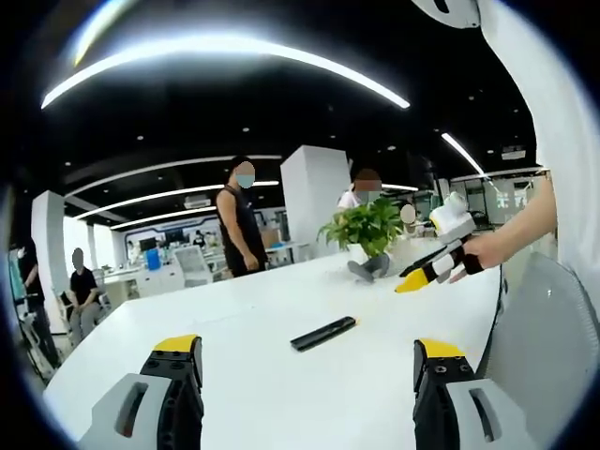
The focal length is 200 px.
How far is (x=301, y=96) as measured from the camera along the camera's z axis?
6.569 ft

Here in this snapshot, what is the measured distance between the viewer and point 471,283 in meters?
0.440

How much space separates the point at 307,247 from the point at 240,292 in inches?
92.46

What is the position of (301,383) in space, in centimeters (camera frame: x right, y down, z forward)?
(-1.4, 21.8, 24.8)

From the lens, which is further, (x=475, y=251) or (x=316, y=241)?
(x=316, y=241)

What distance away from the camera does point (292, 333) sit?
0.418 metres

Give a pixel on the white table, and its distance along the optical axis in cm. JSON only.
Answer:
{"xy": [281, 375], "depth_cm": 27.3}

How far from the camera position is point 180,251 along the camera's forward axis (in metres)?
1.787

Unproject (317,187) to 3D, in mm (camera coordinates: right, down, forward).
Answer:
(117, -882, 3171)

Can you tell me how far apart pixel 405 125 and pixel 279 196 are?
334.7 centimetres

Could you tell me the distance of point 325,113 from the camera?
2.426 meters

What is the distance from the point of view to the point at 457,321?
0.302m

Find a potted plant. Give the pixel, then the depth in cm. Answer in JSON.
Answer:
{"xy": [364, 225], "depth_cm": 76.0}

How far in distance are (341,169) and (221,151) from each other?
2.125m

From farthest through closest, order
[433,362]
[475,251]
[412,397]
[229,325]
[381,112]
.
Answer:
1. [381,112]
2. [229,325]
3. [475,251]
4. [412,397]
5. [433,362]

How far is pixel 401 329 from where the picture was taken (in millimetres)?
346

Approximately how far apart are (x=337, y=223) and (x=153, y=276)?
2351mm

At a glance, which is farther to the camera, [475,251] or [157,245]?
[157,245]

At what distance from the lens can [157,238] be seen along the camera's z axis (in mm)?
3907
